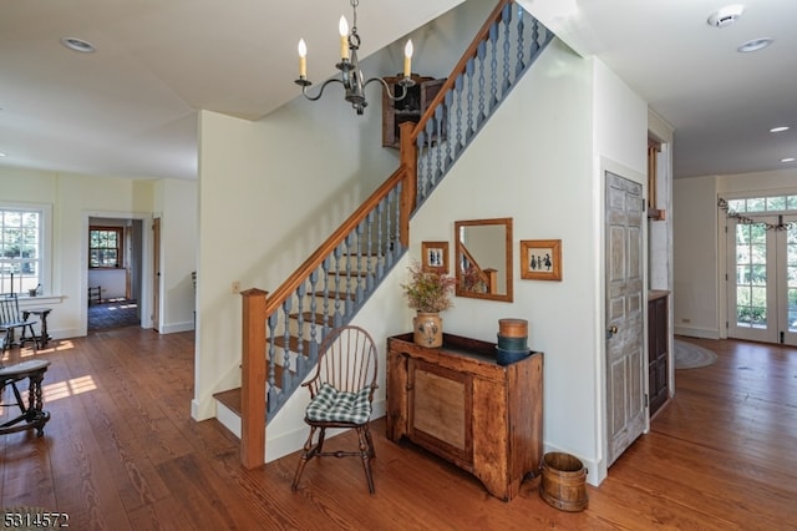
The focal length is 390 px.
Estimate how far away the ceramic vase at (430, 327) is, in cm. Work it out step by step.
Opposite edges: (428, 312), (428, 348)
Physical size ~ 25.8 cm
Size in the image = 348 - 312 = 36 px
Distance = focal length * physical size / size in the image = 390 * 25.8 / 36 = 279.5 cm
